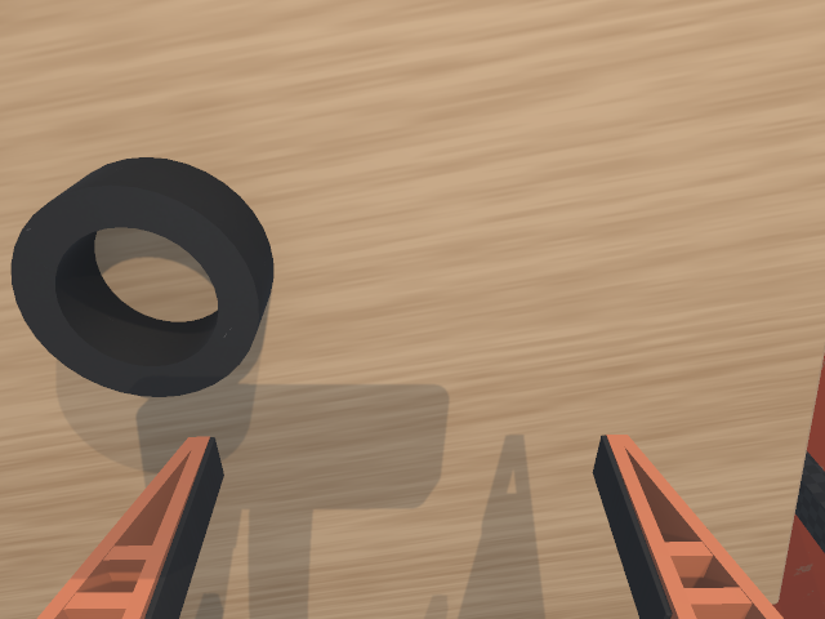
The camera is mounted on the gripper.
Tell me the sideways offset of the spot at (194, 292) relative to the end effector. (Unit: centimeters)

The side offset from the fingertips to the spot at (194, 292) works out to 5.1cm left.

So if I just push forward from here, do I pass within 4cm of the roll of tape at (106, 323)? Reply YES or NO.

NO

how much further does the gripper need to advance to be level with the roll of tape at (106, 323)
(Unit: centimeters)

The forward offset of the roll of tape at (106, 323) from the gripper's fingertips along the tool axis is 3.7cm.

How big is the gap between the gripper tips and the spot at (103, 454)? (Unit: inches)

The separation between the fingertips and the spot at (103, 454) measures 4.1in.

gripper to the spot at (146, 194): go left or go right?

Relative to the end effector, the spot at (146, 194) falls on the left.

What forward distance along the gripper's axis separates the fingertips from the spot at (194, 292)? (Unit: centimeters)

Along the tool axis, the spot at (194, 292) sits beyond the tool tip by 4.8cm.

